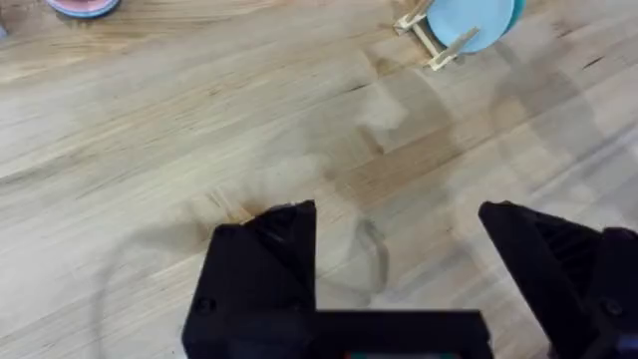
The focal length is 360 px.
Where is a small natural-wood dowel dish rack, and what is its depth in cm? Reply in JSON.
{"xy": [411, 21], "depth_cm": 48.0}
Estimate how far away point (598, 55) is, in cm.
58.2
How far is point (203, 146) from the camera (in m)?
0.398
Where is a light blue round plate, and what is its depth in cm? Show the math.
Location: (455, 15)
Opposite edges: (430, 26), (510, 26)
Size in pixels = 510 - 430 = 80 px
Real size: about 10.3 cm
Distance = focal length * real size / size in pixels = 360 * 10.3 / 80 = 46.4 cm
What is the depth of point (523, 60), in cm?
53.9
